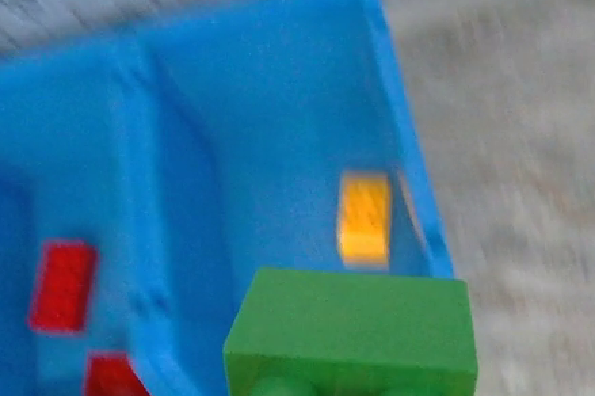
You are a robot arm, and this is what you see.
If you flipped this picture across its vertical axis, on which side of the red lego at column 63, row 288 would the green lego brick at column 353, row 366 be: right or left?
left
If the wrist camera were rolled a half turn about its viewing axis before the shot, which side of the red lego at column 63, row 288 would the green lego brick at column 353, row 366 appear on, right or left?
left
